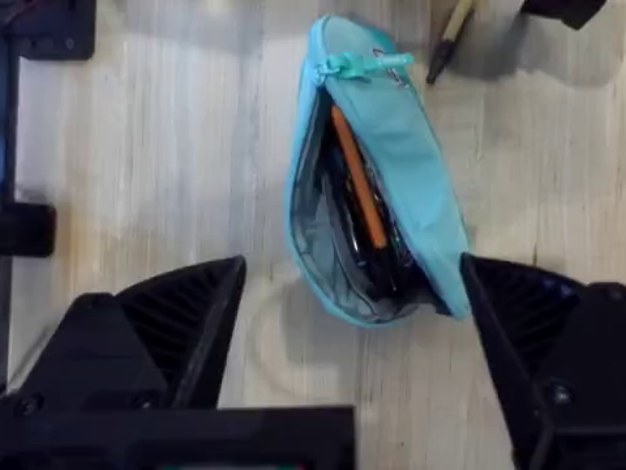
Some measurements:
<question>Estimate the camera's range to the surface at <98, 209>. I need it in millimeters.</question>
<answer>430 millimeters</answer>
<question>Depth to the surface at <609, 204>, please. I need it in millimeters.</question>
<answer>350 millimeters</answer>
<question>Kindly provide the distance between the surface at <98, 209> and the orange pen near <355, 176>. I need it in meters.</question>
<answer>0.235 meters</answer>
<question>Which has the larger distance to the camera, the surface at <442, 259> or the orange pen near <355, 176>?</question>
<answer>the orange pen near <355, 176></answer>
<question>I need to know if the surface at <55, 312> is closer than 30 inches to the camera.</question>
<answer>yep</answer>
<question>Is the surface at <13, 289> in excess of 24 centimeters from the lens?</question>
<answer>yep</answer>
